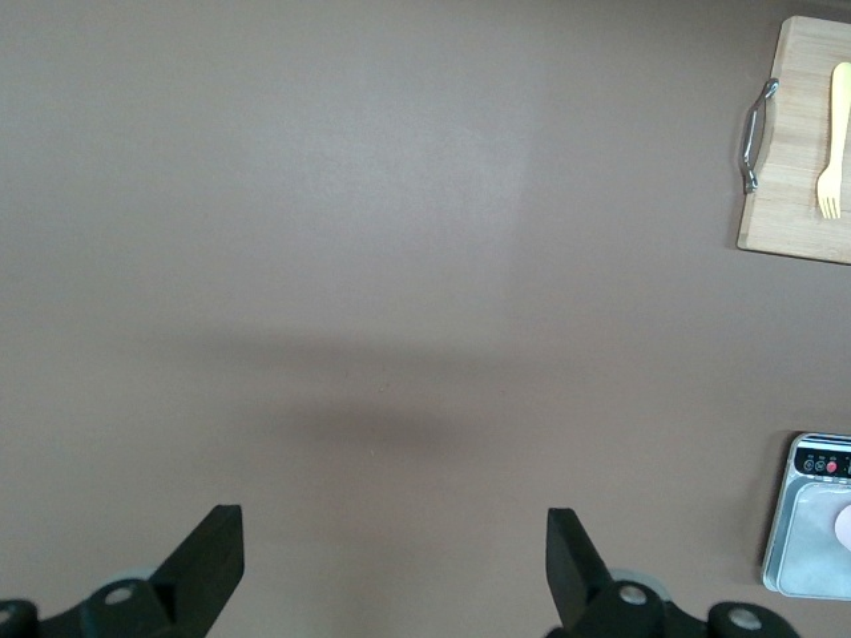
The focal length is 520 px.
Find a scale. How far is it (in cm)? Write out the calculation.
Pixel: (807, 552)
Opposite edges: (807, 433), (807, 597)
Span in the image = 597 − 433 = 164 px
Actual span ≈ 19.7 cm
Depth = focal length × actual span ÷ span in the image = 520 × 19.7 ÷ 164 = 62.5 cm
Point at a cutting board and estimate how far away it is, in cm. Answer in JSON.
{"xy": [785, 222], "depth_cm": 56.2}
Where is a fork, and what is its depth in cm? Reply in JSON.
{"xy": [829, 185], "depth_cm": 55.3}
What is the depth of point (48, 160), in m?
0.497
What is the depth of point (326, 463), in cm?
57.0
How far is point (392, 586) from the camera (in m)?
0.600
